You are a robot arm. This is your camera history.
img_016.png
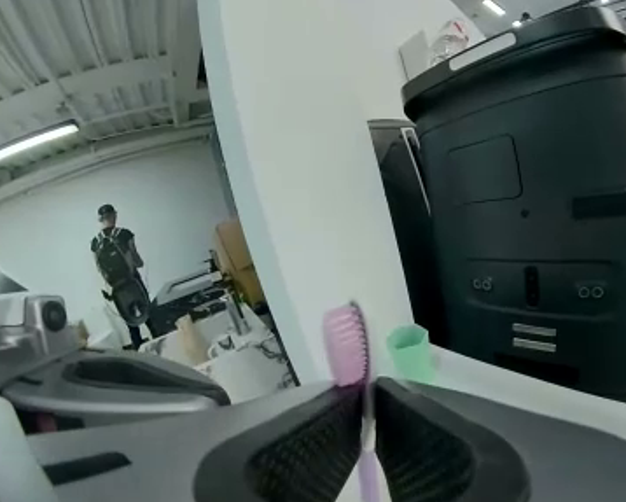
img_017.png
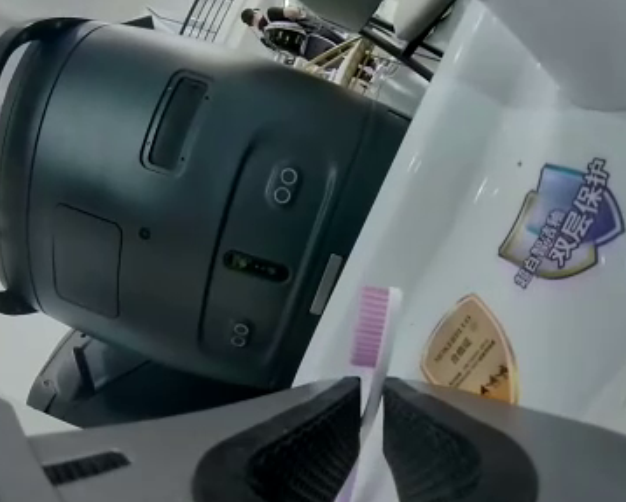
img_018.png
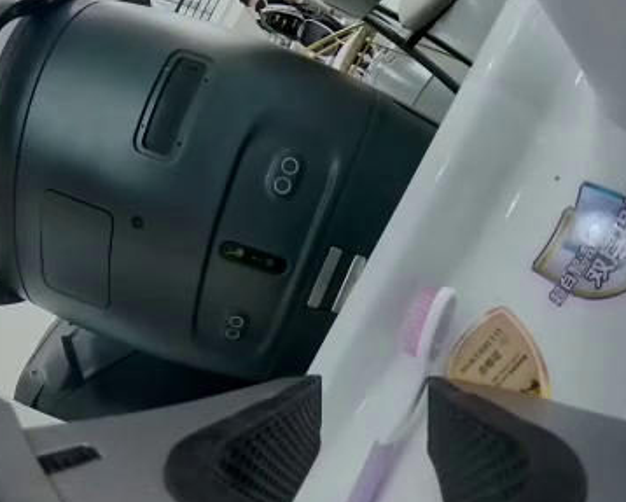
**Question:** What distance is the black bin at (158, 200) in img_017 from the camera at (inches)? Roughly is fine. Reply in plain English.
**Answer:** I'd say 13 inches.

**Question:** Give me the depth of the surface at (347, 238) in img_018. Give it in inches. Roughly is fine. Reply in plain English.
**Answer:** About 14 inches.

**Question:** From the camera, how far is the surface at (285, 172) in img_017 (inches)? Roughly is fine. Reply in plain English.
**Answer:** 13 inches or so.

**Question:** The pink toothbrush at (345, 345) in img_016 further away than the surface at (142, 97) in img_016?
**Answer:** no

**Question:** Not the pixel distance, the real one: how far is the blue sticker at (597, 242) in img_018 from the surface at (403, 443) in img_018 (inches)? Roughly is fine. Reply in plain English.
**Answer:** Looks like 4 inches.

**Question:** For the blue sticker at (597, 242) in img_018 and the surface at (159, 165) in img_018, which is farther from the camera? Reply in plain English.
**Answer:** The surface at (159, 165) in img_018 sits farther back.

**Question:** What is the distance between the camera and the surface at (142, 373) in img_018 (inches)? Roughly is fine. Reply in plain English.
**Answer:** Looks like 23 inches.

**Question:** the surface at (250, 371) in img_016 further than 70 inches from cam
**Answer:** no

